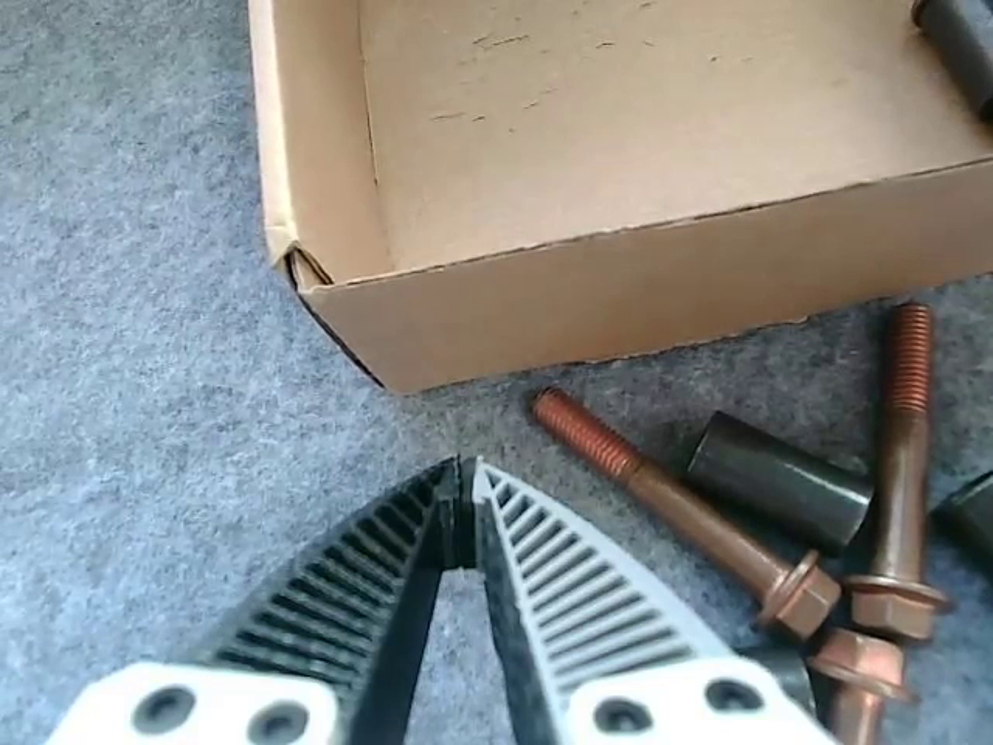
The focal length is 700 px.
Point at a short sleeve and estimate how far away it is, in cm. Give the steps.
Pixel: (776, 478)
Endpoints: (764, 516), (798, 448)
Span in the image = sqrt((798 - 764)**2 + (516 - 448)**2) = 76 px
Real span ~ 1.5 cm
Distance = focal length * real span / span in the image = 700 * 1.5 / 76 = 13.8 cm
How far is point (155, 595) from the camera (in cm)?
15.8
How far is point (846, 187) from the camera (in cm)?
10.4
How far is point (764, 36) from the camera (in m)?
0.18
